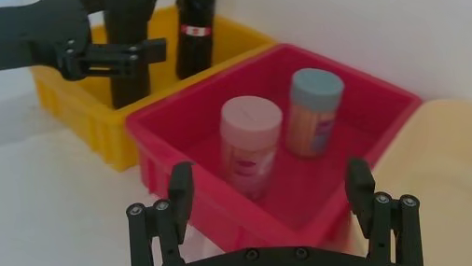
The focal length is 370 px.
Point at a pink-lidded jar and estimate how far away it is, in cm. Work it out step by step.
Location: (250, 119)
Endpoints: (222, 141), (275, 151)
Size in the image = √((275 − 222)² + (151 − 141)²) = 54 px
Actual size ≈ 4.4 cm
Depth = focal length × actual size / size in the image = 370 × 4.4 / 54 = 30.1 cm
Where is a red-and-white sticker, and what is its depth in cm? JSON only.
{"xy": [190, 30], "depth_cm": 43.7}
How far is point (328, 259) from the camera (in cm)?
10.8
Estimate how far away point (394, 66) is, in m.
0.401
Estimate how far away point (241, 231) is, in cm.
24.3
